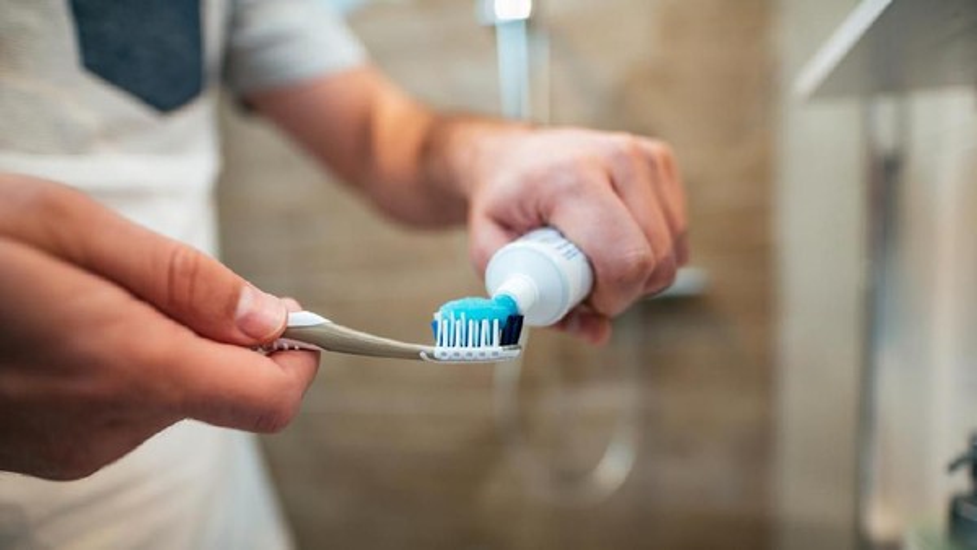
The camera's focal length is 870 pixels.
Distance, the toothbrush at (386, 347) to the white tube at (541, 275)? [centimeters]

6.4

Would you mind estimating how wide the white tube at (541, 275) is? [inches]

1.5

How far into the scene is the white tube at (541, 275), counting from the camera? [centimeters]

30.7

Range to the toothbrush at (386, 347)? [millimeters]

274

